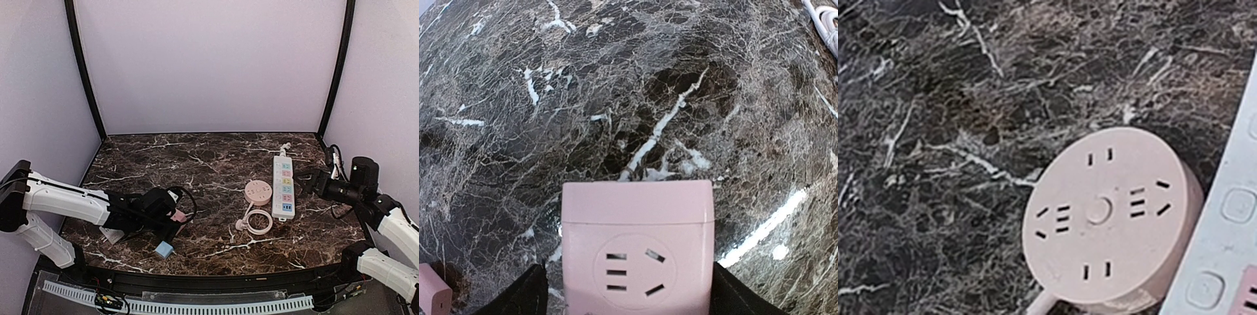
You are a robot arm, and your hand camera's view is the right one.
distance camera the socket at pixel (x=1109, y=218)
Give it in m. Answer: Roughly 0.29 m
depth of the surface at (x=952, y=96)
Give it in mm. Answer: Roughly 470 mm
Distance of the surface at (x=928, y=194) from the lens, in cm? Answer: Roughly 43 cm
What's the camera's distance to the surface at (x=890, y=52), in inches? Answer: Roughly 23 in
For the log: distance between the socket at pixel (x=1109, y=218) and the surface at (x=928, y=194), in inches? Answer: Roughly 7 in
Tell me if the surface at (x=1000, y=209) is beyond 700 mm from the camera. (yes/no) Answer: No
